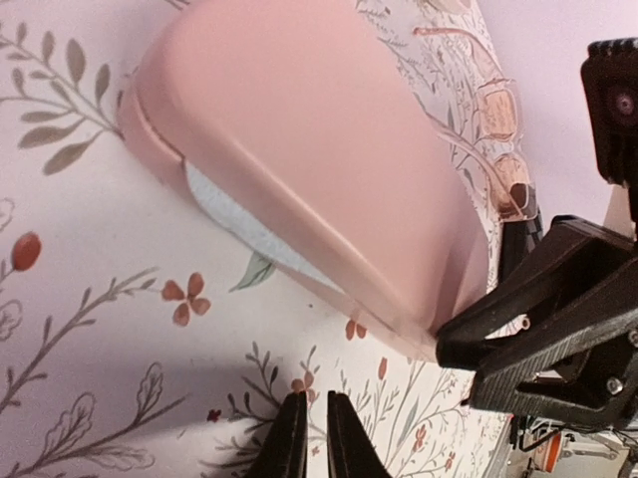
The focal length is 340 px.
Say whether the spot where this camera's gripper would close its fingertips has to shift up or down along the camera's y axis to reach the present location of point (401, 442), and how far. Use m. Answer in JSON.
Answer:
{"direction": "down", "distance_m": 0.051}

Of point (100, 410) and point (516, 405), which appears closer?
point (100, 410)

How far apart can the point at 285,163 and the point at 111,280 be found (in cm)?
4.4

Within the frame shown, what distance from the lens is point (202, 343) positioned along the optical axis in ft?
0.252

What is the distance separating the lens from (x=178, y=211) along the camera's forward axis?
0.076 meters

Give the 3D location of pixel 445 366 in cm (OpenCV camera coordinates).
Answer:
(4.5, 4.6, 10.7)

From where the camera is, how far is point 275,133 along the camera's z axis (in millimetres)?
61

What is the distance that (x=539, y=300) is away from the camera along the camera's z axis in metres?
0.107

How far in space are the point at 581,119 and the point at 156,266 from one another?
66.3cm

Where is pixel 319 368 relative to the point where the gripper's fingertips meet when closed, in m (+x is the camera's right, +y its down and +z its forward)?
(0.001, -0.008, 0.012)

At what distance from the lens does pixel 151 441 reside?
0.206ft

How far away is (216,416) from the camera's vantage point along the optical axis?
0.077 m

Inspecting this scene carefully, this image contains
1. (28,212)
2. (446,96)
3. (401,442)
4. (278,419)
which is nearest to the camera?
(28,212)

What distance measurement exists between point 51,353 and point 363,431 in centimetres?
7.0

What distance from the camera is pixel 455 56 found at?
265 mm

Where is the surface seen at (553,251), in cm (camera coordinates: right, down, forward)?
(9.1, 0.7, 10.9)

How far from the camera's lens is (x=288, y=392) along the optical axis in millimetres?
95

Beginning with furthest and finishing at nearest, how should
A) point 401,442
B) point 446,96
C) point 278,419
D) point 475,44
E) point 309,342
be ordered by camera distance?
point 475,44
point 446,96
point 401,442
point 309,342
point 278,419

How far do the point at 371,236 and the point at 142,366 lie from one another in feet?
0.200

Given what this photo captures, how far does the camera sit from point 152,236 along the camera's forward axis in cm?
7.0

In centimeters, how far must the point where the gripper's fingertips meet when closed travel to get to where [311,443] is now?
2.0

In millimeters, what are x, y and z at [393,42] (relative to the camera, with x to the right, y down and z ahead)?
(44, -109, 169)

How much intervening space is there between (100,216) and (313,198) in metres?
0.045

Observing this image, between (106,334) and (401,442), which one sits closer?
(106,334)

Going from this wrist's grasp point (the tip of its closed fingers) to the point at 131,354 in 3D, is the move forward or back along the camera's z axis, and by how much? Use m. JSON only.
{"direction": "back", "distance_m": 0.030}

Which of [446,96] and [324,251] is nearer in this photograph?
[324,251]

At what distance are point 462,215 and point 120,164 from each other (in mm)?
118
